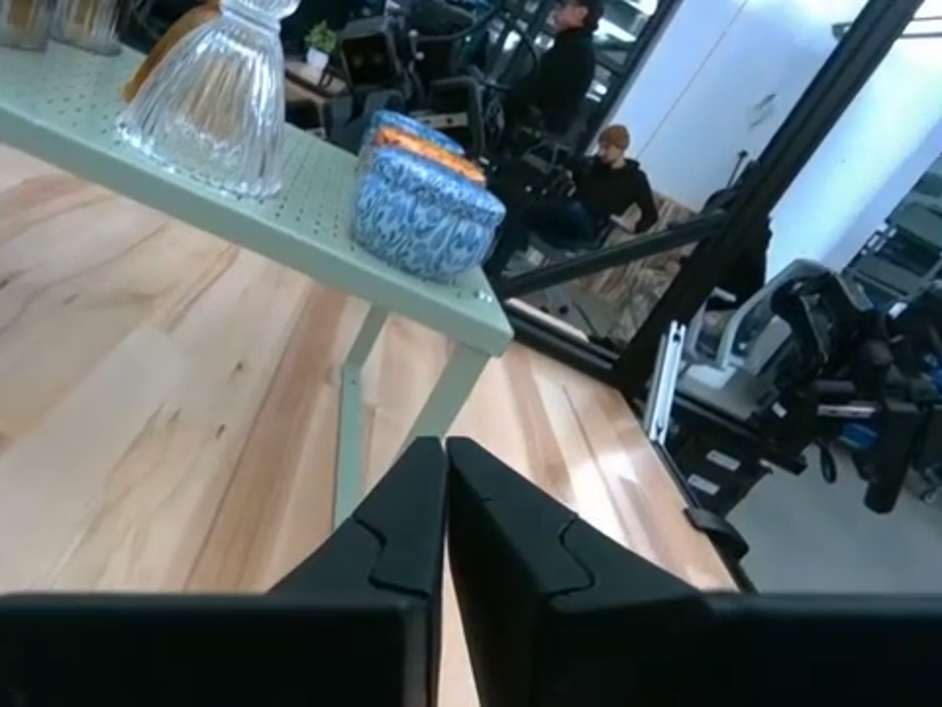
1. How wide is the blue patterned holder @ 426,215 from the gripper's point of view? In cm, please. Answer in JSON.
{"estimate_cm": 6.0}
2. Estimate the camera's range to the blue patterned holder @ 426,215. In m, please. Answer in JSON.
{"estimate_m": 0.250}
